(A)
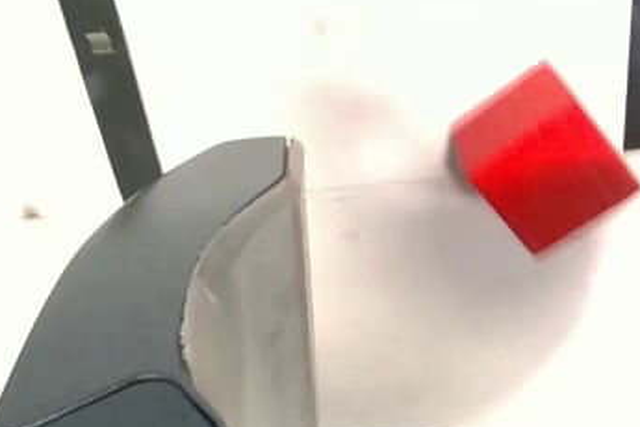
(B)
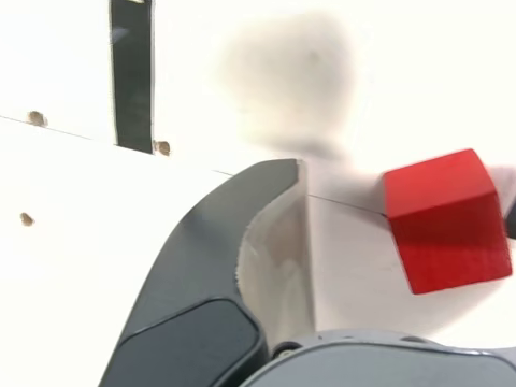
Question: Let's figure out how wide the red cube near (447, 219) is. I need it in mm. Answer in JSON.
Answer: {"value_mm": 40}

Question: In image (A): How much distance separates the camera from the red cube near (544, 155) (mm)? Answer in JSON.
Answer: {"value_mm": 224}

